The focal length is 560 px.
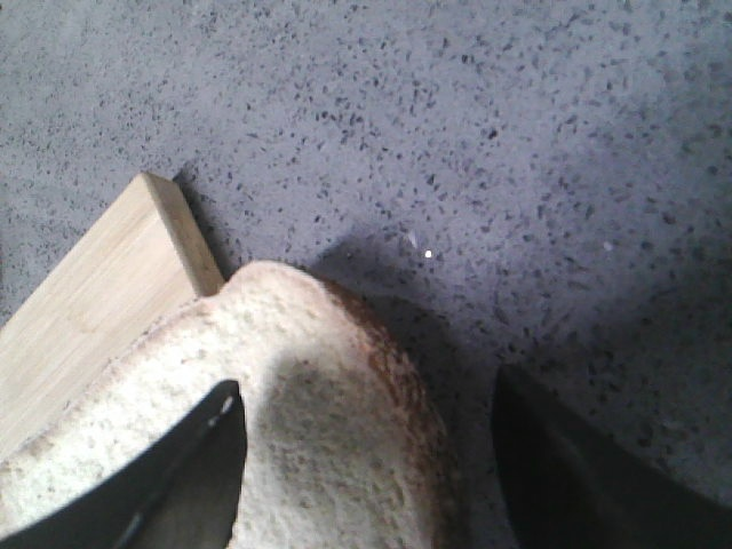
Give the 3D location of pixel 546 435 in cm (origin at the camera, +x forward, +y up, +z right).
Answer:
(8.7, -2.7, 2.8)

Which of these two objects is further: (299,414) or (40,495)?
(40,495)

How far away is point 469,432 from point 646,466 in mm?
63

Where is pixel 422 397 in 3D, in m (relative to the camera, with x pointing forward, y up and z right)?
(0.124, -0.030, 0.013)

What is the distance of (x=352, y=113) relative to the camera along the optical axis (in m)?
0.182

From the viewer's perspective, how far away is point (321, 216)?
7.05 inches

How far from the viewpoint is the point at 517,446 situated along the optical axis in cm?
9.9

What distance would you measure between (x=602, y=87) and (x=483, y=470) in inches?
3.86

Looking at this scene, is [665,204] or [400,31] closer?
[665,204]

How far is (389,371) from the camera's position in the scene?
0.120 m

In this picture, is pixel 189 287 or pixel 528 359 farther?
pixel 189 287

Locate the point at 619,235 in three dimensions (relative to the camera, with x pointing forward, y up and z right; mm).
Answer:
(131, 6, 59)

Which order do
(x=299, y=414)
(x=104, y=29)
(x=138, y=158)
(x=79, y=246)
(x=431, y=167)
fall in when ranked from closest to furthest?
(x=299, y=414)
(x=431, y=167)
(x=79, y=246)
(x=138, y=158)
(x=104, y=29)

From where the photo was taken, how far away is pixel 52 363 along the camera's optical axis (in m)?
0.211

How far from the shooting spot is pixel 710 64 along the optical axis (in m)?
0.129

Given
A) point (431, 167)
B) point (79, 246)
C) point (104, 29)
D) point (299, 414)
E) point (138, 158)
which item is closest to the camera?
point (299, 414)

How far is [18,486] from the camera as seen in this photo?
0.572 feet

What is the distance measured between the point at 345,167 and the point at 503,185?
0.053 m

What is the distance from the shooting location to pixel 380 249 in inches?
6.47

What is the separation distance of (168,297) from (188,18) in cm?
13.1

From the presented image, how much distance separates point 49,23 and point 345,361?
29.8 cm

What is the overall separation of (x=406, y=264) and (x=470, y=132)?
0.135 ft

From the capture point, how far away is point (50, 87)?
0.296 meters
